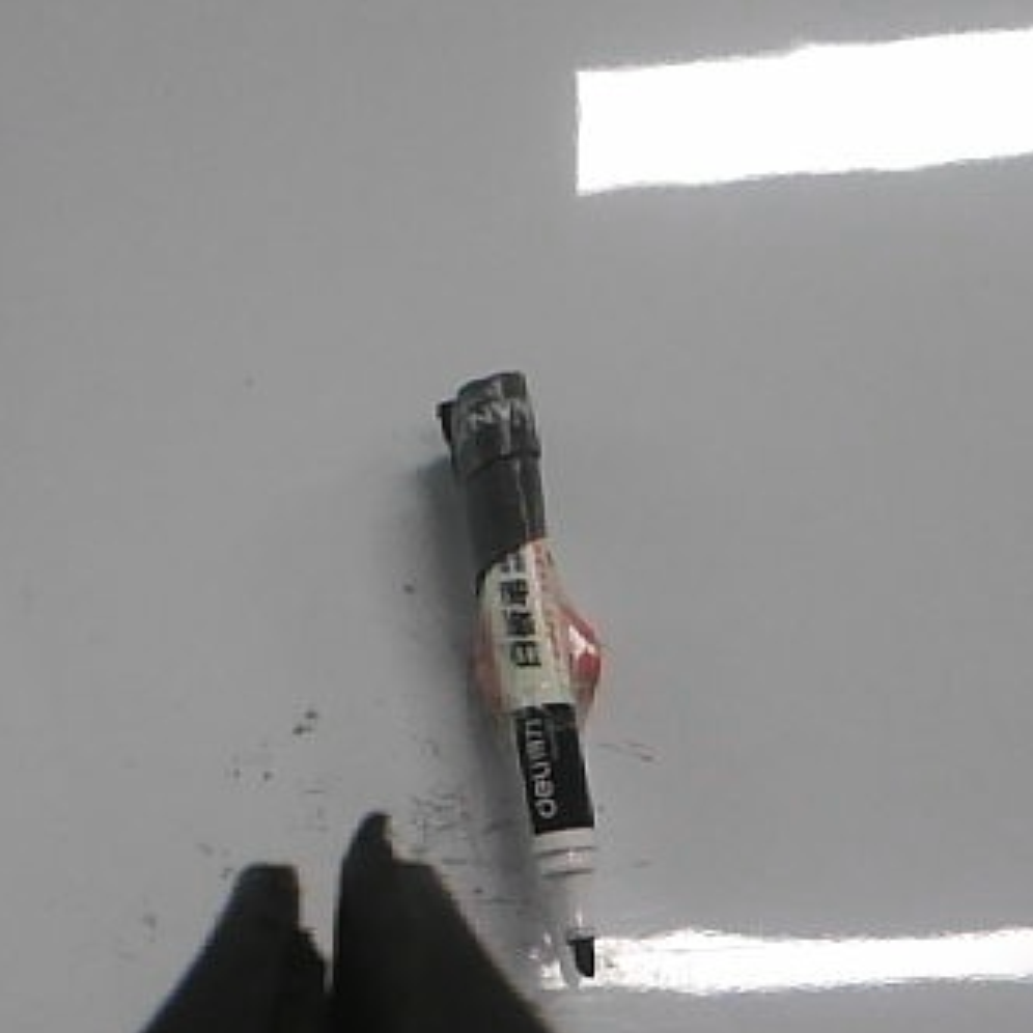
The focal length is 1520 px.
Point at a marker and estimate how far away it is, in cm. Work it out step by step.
Location: (539, 648)
Opposite edges: (462, 387), (593, 861)
Span in the image = √((593 − 462)² + (861 − 387)²) = 492 px
True span ≈ 11.2 cm
Depth = focal length × true span ÷ span in the image = 1520 × 11.2 ÷ 492 = 34.6 cm
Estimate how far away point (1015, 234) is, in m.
0.387
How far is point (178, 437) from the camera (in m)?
0.387
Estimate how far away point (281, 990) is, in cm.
10.1
